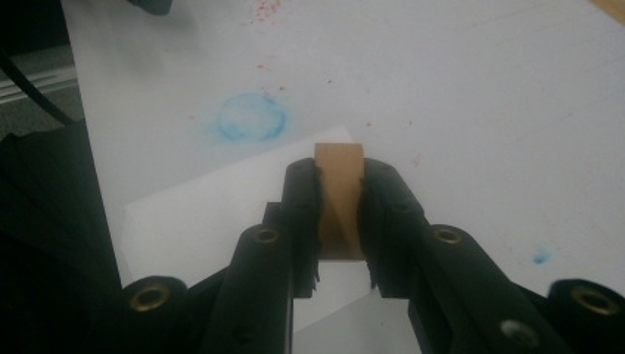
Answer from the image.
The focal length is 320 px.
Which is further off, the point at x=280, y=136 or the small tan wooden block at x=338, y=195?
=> The point at x=280, y=136
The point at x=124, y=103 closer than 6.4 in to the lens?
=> No
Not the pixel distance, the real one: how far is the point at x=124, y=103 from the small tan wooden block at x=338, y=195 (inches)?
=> Roughly 8 in
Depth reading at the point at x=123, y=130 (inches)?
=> Roughly 9 in
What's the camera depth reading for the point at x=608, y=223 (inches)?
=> Roughly 8 in
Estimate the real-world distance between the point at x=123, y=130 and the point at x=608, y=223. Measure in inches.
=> Roughly 13 in
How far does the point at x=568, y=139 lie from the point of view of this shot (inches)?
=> Roughly 10 in
